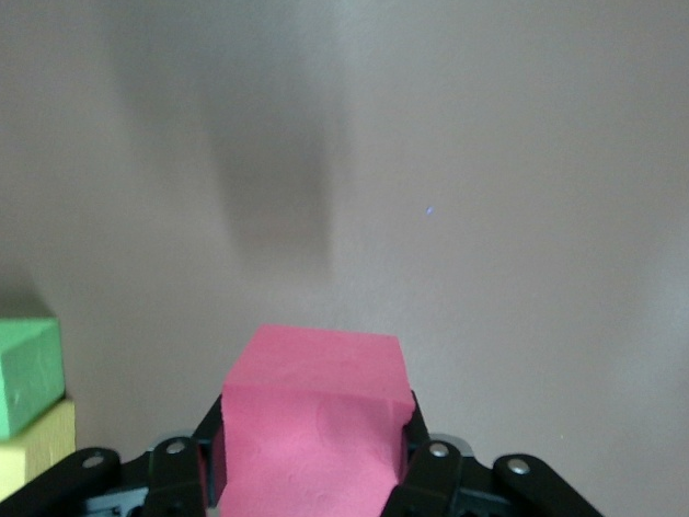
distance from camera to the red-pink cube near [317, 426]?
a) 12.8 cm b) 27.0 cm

a

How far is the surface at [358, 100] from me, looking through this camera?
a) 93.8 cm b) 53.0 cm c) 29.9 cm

c

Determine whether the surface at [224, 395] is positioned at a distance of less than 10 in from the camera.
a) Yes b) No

a

